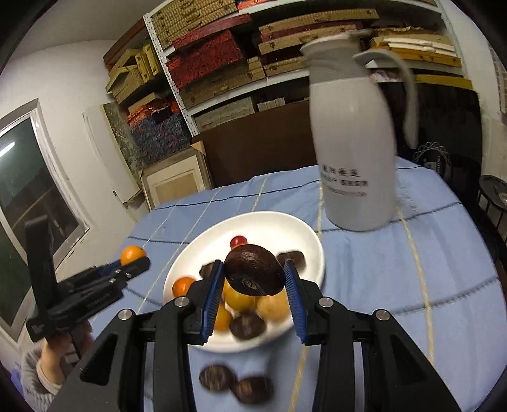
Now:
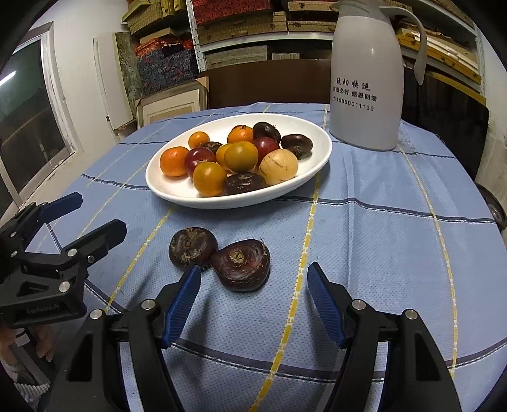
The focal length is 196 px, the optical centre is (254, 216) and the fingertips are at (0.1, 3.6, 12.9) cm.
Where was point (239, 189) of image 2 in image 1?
[244, 336]
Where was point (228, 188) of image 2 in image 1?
[235, 335]
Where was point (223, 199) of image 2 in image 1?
[233, 346]
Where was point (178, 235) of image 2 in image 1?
[204, 371]
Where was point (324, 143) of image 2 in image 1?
[316, 257]
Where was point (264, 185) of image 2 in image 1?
[264, 329]
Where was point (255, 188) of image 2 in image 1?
[256, 333]
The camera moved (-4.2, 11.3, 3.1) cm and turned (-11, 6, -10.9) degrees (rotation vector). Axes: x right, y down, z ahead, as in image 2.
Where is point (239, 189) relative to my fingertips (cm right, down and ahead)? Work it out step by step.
In image 1: (244, 336)
Lens distortion: too large to triangulate
Estimated depth ≈ 17.7 cm
Right of the camera = (x - centre x) * depth / focal length = (239 - 254) * 17.7 / 196 = -1.4 cm
Down from the camera = (y - centre y) * depth / focal length = (189 - 216) * 17.7 / 196 = -2.4 cm
From the fingertips = (right, down, depth) - fingertips = (-1.4, -2.4, 17.7) - (0.1, 3.6, 12.9) = (-1.5, -6.0, 4.8) cm
Between the fingers? no
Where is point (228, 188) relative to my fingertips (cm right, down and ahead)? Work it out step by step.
In image 1: (235, 335)
Lens distortion: too large to triangulate
Estimated depth ≈ 18.2 cm
Right of the camera = (x - centre x) * depth / focal length = (228 - 254) * 18.2 / 196 = -2.4 cm
Down from the camera = (y - centre y) * depth / focal length = (188 - 216) * 18.2 / 196 = -2.6 cm
From the fingertips = (right, down, depth) - fingertips = (-2.4, -2.6, 18.2) - (0.1, 3.6, 12.9) = (-2.5, -6.2, 5.3) cm
Between the fingers? no
